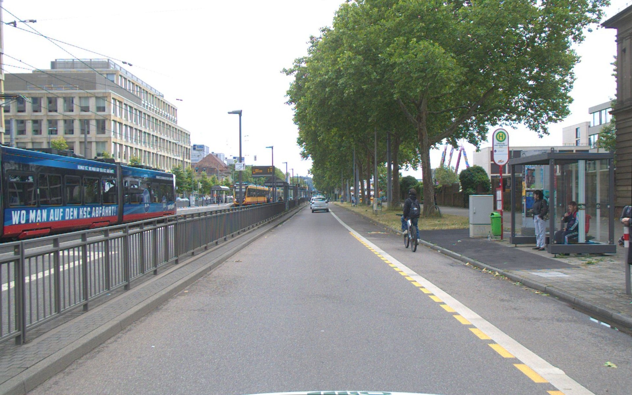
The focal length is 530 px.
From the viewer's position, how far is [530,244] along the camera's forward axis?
14981mm

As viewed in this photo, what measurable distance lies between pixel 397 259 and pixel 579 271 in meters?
4.63

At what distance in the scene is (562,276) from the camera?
33.6 feet

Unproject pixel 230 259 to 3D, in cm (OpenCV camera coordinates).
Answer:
(-226, 156, 1326)

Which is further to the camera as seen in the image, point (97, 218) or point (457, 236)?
point (97, 218)

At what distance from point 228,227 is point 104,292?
9.69m

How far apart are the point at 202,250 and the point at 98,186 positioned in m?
14.9

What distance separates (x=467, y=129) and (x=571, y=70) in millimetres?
13206

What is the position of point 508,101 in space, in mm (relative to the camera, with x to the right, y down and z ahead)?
(12312, -5820, 34863)

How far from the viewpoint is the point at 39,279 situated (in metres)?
9.15

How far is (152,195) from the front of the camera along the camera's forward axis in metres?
34.3

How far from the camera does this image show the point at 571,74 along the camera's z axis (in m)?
33.2

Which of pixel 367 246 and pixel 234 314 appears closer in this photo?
pixel 234 314

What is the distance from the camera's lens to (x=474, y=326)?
667cm

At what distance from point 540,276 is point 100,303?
798 cm

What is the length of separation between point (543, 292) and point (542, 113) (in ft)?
93.8

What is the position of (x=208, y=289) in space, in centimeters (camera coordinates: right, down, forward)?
(-188, 152, 890)

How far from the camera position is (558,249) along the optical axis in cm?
1295

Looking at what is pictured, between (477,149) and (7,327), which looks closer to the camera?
(7,327)

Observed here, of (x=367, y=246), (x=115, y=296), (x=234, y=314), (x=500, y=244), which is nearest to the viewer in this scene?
(x=234, y=314)

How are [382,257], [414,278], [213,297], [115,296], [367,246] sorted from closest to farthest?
[115,296] → [213,297] → [414,278] → [382,257] → [367,246]

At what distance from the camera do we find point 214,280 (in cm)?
1002

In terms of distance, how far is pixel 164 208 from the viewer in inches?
1449
